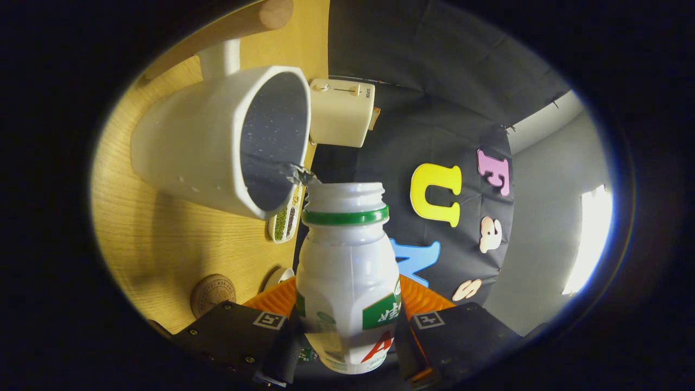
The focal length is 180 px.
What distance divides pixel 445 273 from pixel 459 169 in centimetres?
57.0

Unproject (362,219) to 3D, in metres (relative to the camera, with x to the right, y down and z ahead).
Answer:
(0.005, 0.008, 0.076)

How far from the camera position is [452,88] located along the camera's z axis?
0.619m

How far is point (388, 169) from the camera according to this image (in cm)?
70.3

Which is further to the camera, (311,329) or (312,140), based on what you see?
(312,140)

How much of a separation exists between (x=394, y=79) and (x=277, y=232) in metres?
0.924

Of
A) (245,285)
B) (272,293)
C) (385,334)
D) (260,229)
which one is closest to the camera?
(385,334)

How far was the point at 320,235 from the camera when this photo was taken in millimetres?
79

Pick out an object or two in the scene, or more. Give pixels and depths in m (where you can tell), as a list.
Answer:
- cream toaster-like appliance [341,111]: 0.322 m
- round brown coaster [213,294]
- thin clear stream [298,174]
- white mug [201,146]
- white plastic bottle [348,272]: 0.072 m
- wooden rod [239,24]

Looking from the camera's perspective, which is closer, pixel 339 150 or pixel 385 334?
pixel 385 334

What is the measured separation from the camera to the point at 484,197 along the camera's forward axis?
0.719m

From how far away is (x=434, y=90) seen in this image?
67.6 cm

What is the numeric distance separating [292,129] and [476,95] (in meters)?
1.072

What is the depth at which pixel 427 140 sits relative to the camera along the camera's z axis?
28.10 inches

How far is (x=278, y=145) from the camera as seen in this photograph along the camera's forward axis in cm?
9.4

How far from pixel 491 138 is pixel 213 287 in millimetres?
1266

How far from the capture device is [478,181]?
72.1 cm

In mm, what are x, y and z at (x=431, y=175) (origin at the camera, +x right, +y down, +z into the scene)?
(348, -137, 710)
